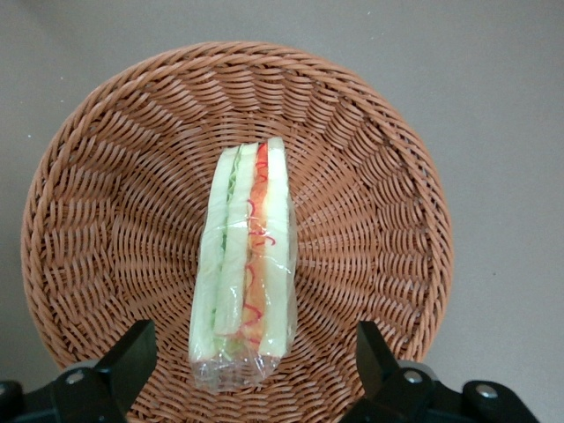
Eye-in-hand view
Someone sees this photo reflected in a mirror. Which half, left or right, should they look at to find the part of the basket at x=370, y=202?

left

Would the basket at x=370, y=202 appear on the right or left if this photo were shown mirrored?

left

